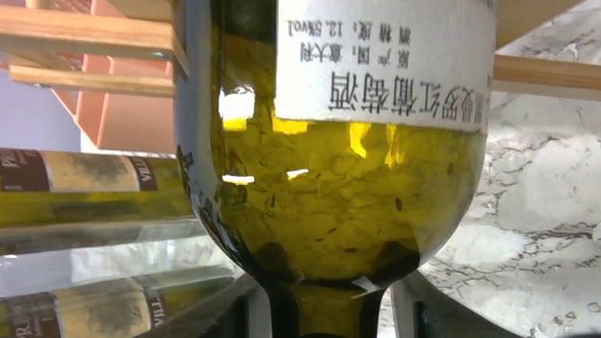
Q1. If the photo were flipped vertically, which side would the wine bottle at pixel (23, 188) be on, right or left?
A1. left

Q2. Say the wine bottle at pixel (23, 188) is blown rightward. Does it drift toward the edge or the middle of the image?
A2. the middle

